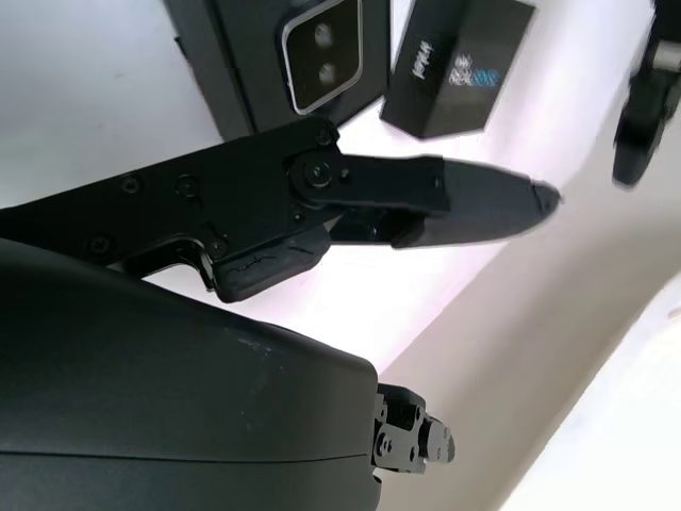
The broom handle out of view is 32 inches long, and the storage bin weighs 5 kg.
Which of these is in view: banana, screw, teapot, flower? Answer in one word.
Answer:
Screw
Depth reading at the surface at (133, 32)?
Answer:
approx. 15.7 cm
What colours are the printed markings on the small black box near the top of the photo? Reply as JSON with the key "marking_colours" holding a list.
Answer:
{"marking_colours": ["white", "blue"]}
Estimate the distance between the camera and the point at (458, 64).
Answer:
approx. 25.3 cm
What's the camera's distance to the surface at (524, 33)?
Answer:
approx. 28.6 cm
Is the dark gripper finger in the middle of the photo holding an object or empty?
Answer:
The gripper finger is empty, with nothing held against it.
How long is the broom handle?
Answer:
The broom handle is 32 inches long.
